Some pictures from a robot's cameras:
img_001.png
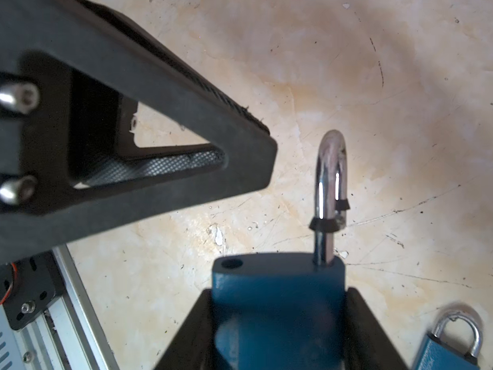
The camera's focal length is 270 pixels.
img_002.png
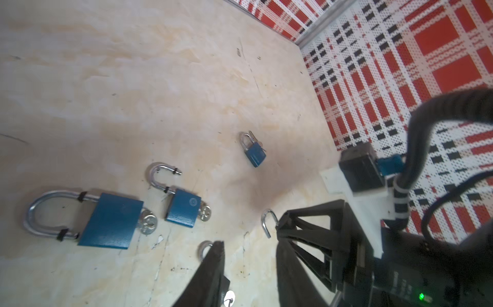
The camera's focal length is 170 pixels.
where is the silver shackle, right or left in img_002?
left
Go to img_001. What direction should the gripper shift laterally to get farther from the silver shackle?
left
